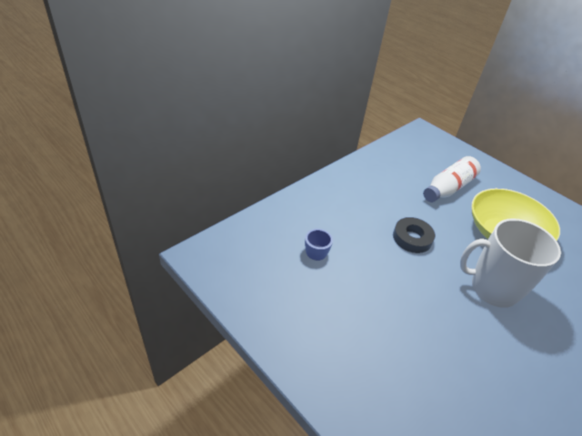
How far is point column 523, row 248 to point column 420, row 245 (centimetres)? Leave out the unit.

15.6

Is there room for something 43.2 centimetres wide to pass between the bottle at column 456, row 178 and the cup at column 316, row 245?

no

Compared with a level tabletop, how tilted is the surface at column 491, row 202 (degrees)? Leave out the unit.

50

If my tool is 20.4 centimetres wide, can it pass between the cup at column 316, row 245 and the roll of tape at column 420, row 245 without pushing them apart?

no

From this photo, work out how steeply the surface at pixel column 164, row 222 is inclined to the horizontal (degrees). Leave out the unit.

90

